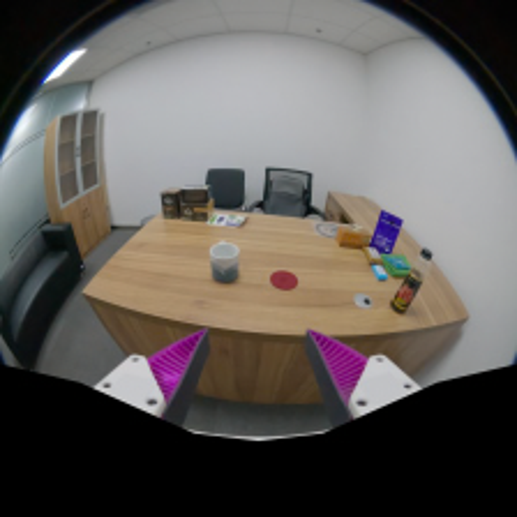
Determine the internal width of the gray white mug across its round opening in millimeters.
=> About 84 mm.
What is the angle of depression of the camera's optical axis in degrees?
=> About 35 deg.
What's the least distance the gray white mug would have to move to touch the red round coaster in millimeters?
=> About 103 mm.
